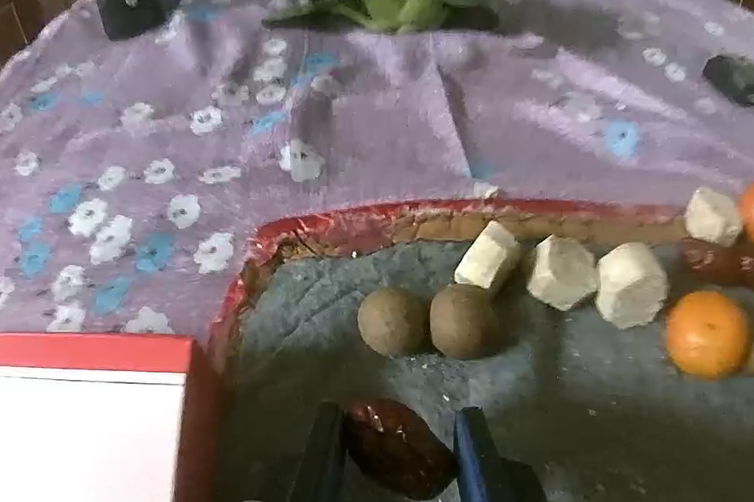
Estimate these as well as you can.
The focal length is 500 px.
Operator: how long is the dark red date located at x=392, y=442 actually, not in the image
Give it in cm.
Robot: close to 3.1 centimetres
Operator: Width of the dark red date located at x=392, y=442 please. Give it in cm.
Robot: It's about 2.0 centimetres across.
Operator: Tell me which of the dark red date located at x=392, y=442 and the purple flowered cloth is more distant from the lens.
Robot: The purple flowered cloth sits farther back.
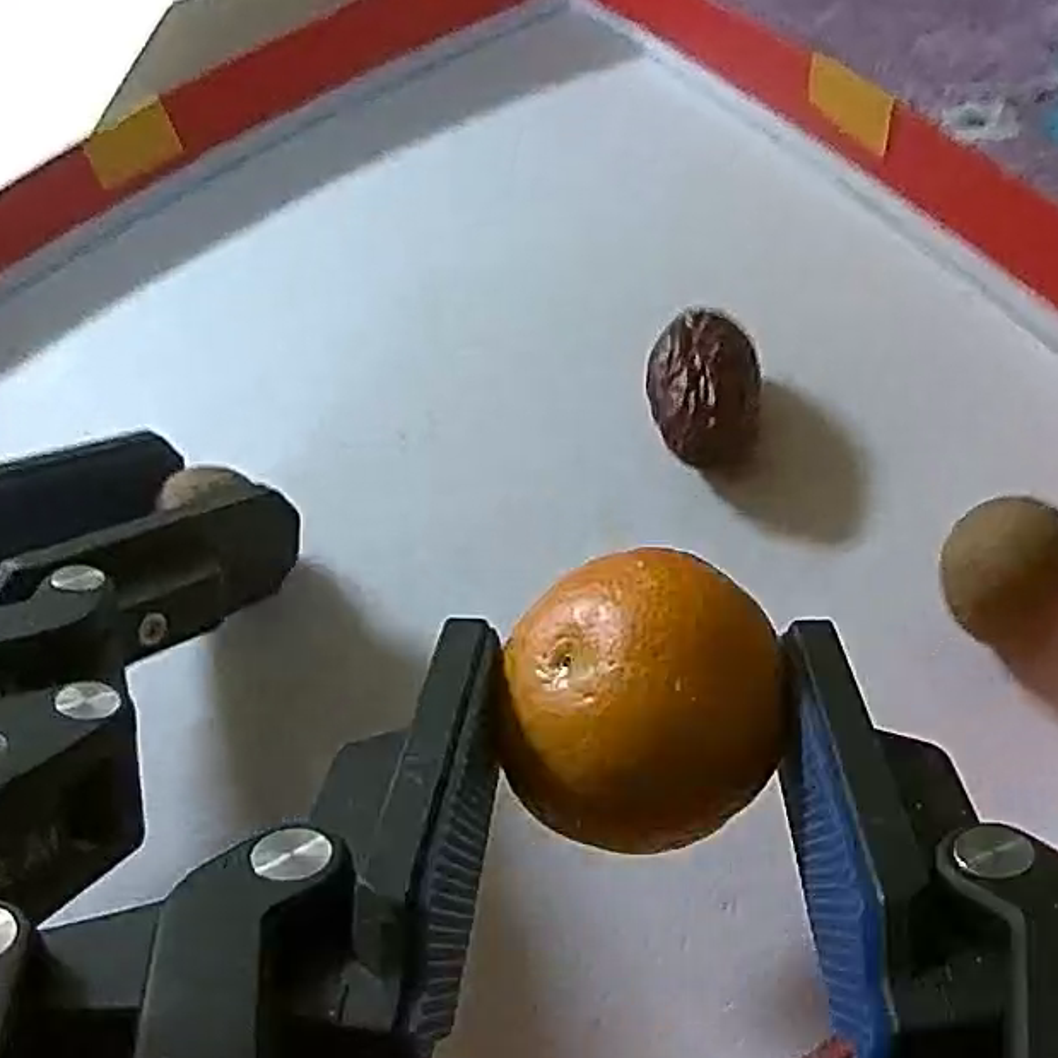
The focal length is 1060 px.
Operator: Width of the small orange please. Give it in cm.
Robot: It's about 2.9 centimetres across.
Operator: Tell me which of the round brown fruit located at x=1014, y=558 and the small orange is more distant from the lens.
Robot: The round brown fruit sits farther back.
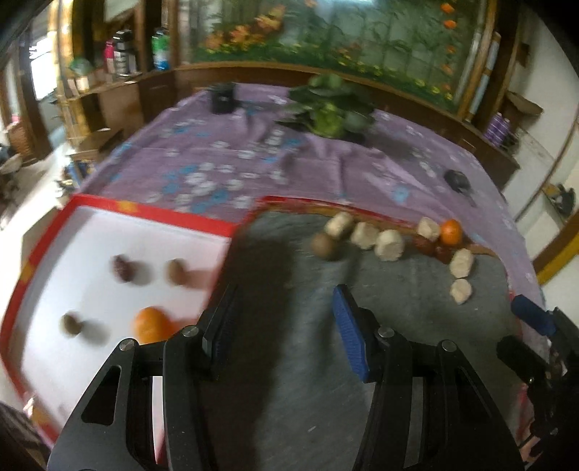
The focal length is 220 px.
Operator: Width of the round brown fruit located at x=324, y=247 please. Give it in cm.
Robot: It's about 2.1 centimetres across.
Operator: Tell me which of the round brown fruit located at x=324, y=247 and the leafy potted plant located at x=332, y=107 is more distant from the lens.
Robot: The leafy potted plant sits farther back.
